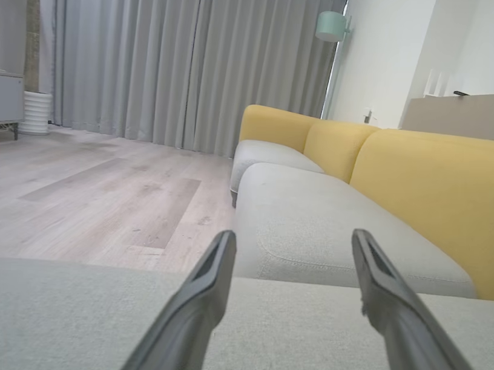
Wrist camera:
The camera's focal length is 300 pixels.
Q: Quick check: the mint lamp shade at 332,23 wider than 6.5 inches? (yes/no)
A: yes
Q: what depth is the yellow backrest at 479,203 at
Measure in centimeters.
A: around 79.5 centimeters
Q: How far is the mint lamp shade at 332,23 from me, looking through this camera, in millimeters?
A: around 2806 millimeters
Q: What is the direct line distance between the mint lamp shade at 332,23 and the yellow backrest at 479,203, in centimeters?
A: around 271.2 centimeters
